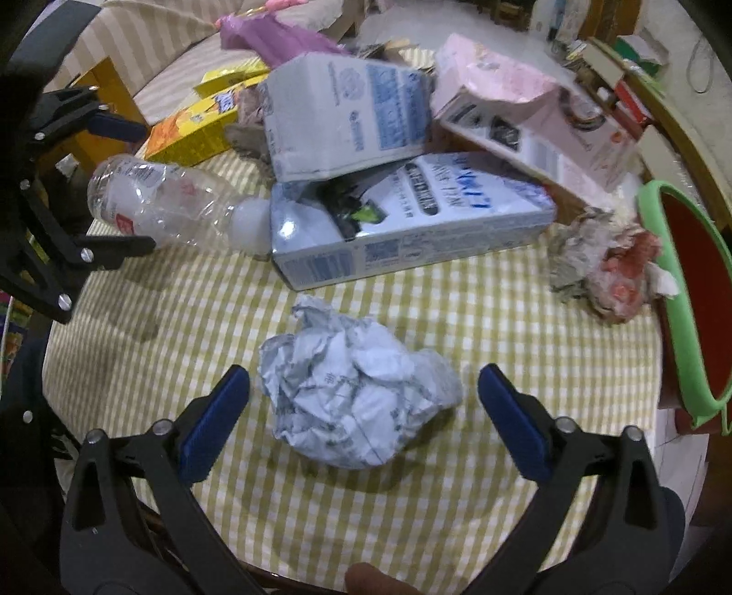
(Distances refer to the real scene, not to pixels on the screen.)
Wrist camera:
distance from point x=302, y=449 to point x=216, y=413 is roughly 1.3 inches
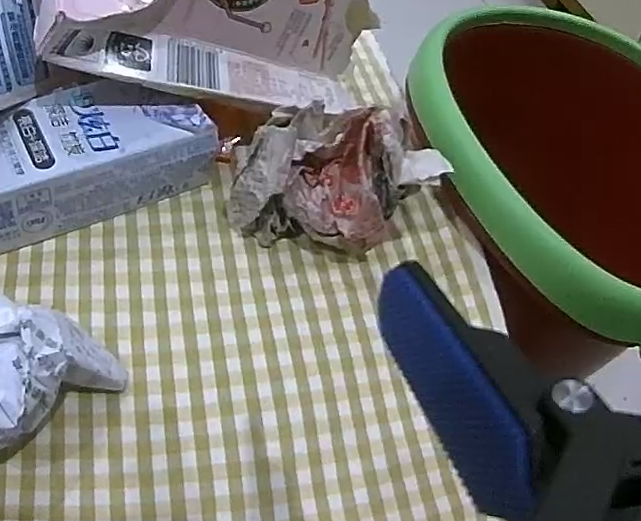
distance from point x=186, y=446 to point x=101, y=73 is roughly 5.9 inches
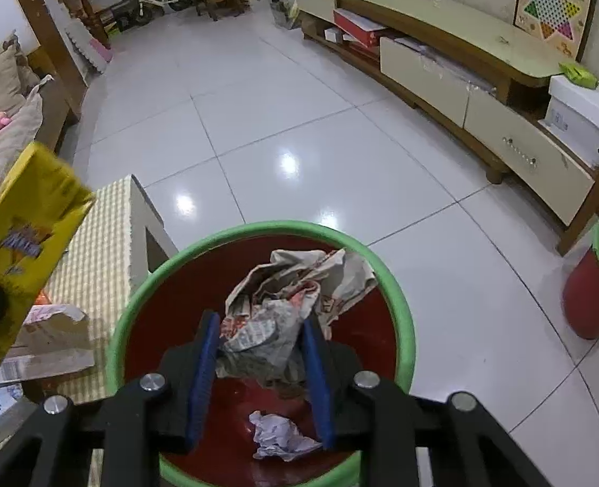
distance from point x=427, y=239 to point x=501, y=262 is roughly 8.7 inches
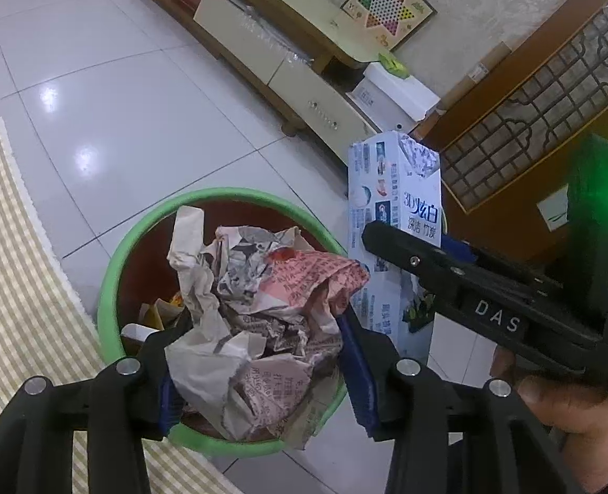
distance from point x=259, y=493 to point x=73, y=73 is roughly 51.7 inches
